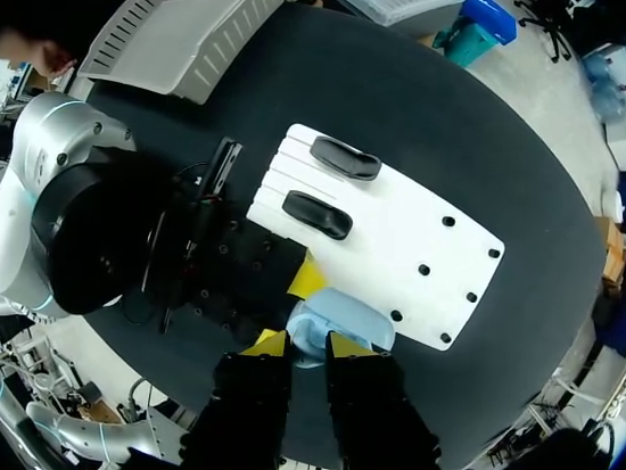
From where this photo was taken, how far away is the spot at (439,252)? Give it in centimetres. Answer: Close to 24.1 centimetres.
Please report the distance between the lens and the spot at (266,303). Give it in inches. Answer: 4.8 inches from the camera.
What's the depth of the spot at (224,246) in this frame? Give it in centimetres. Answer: Around 11.9 centimetres.
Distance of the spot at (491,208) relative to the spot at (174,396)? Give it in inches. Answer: 23.2 inches or so.
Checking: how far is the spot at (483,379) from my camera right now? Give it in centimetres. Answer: Around 25.8 centimetres.
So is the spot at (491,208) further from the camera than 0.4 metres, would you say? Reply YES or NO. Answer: NO.
